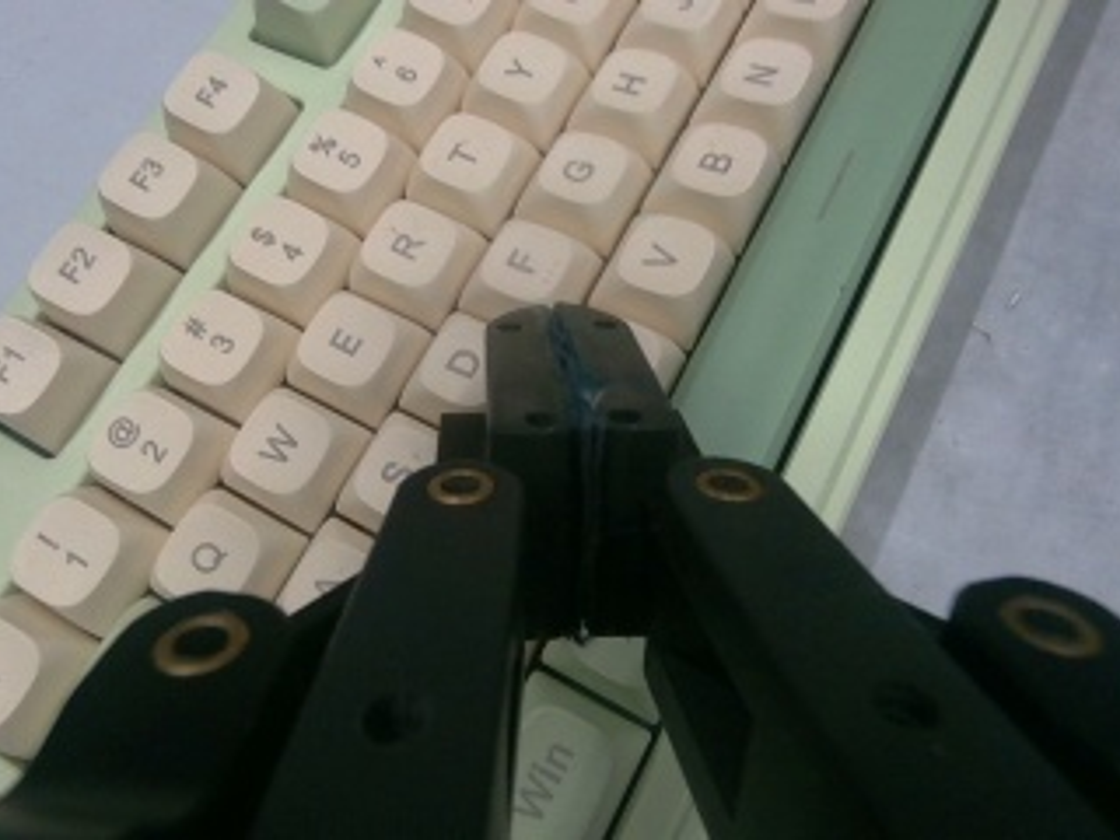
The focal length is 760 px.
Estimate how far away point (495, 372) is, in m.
0.094
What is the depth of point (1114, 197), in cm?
13.7
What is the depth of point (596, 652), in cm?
9.2
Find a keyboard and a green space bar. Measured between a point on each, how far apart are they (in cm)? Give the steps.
Keyboard: at (411, 166), depth ~ 13.0 cm
Green space bar: at (754, 365), depth ~ 10.9 cm
Gap in the image plane ~ 6.3 cm
Depth gap = 13.0 - 10.9 = 2.1 cm
Distance = sqrt(gap in the image plane**2 + depth gap**2) = sqrt(6.3**2 + 2.1**2) = 6.6 cm
